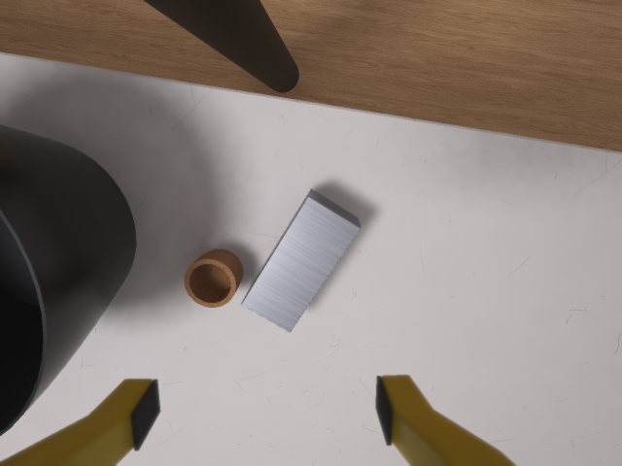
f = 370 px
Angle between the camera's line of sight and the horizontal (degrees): 74
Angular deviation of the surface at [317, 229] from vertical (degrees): 90
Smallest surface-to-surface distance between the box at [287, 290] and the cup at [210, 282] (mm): 9
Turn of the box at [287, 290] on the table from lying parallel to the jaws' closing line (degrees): 59
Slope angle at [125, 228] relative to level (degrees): 76
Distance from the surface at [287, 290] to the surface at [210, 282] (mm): 86
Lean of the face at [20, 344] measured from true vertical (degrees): 13
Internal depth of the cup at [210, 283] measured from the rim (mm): 27
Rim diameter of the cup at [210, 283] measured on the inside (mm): 37
